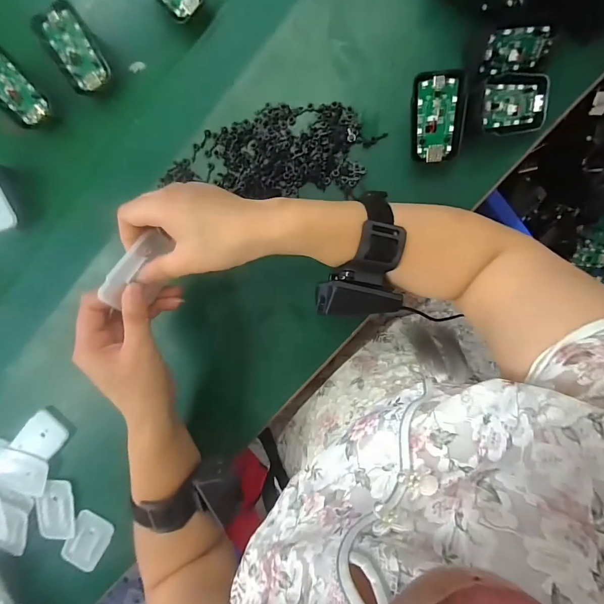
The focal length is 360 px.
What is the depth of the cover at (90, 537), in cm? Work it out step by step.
Opposite edges: (100, 516), (74, 567)
Actual size ~ 6.3 cm
Size in pixels = sqrt((100 - 74)**2 + (567 - 516)**2) = 57 px
Distance from the camera = focal length * actual size / size in pixels = 360 * 6.3 / 57 = 39.8 cm
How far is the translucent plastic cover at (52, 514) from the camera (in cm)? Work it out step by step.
Opposite edges: (55, 480), (55, 540)
Actual size ~ 6.6 cm
Size in pixels = 540 - 480 = 60 px
Distance from the camera = focal length * actual size / size in pixels = 360 * 6.6 / 60 = 39.6 cm
